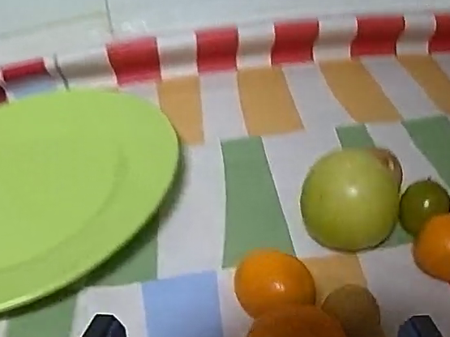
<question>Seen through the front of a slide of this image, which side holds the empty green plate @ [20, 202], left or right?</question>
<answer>left</answer>
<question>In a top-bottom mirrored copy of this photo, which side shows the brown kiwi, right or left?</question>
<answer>right</answer>
